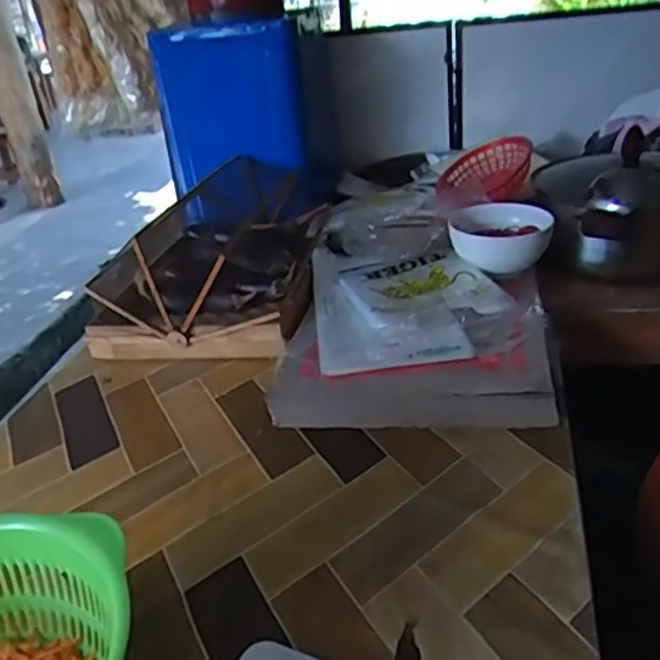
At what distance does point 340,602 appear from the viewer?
1.612 feet

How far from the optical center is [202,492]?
61.0cm

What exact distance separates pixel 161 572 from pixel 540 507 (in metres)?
0.31

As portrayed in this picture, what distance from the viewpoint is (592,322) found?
2.679 ft

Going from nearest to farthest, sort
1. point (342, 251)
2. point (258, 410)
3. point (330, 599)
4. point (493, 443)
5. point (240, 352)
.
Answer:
point (330, 599) < point (493, 443) < point (258, 410) < point (240, 352) < point (342, 251)

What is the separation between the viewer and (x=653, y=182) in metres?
0.82

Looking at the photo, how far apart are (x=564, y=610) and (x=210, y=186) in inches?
32.73

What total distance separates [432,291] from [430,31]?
23.70 inches

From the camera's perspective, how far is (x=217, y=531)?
571 mm

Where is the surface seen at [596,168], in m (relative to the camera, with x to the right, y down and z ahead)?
(0.361, -0.219, 0.925)

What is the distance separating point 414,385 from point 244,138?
599 millimetres

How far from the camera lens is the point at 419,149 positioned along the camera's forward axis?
132.6 cm

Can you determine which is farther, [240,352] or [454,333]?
[240,352]

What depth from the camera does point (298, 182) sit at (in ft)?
3.51

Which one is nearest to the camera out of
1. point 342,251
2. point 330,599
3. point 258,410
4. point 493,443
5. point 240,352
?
point 330,599

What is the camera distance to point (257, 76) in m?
1.01

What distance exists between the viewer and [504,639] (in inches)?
17.62

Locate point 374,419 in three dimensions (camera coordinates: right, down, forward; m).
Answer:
(0.044, 0.088, 0.671)

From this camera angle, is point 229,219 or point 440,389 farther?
point 229,219

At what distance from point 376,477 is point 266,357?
0.812 ft

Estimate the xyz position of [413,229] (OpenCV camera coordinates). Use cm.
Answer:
(11.2, -13.5, 91.6)

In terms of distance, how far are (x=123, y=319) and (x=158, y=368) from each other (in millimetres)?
72

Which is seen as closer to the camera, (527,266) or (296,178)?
(527,266)
